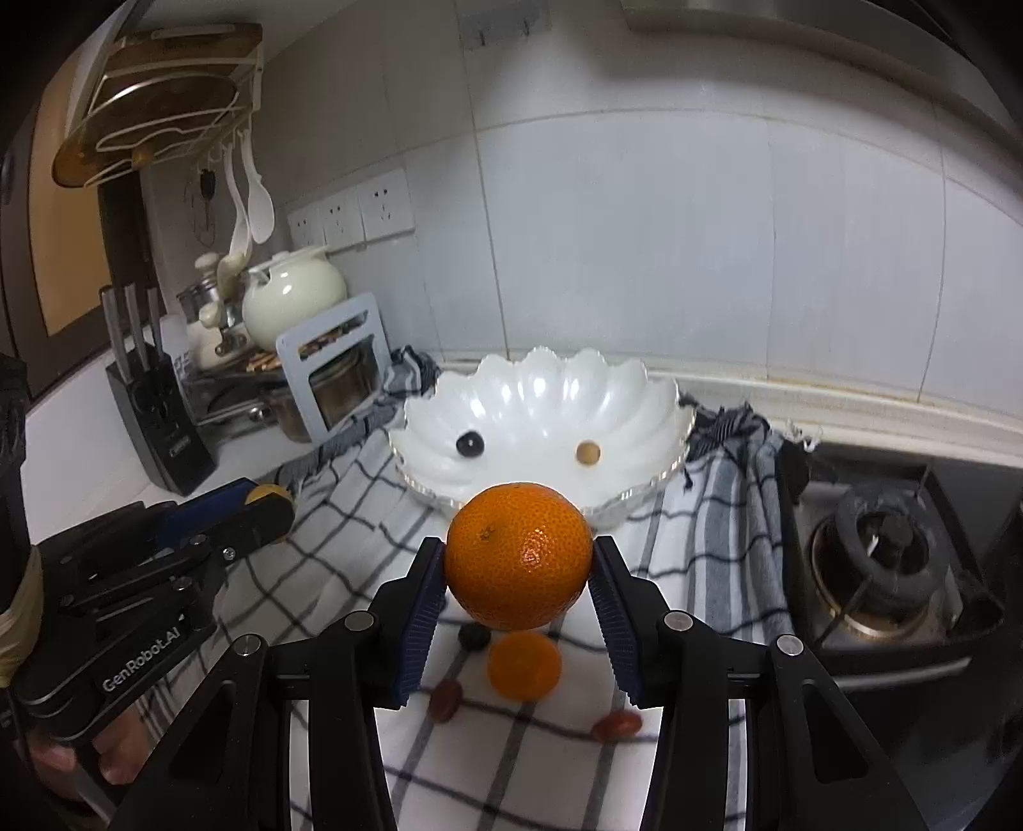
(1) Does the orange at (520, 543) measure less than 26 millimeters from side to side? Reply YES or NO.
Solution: NO.
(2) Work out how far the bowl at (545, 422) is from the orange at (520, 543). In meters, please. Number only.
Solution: 0.353
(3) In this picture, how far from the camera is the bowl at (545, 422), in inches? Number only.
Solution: 17.8
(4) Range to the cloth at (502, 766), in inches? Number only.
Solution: 6.7
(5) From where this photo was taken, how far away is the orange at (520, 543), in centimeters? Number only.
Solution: 10.4
